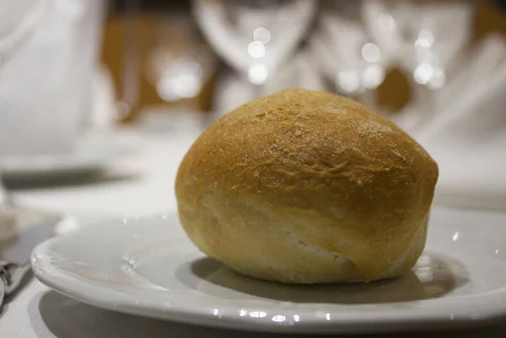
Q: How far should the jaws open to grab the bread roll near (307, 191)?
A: Around 7.6 cm across.
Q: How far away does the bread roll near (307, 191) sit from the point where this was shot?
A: The depth is 43.1 cm.
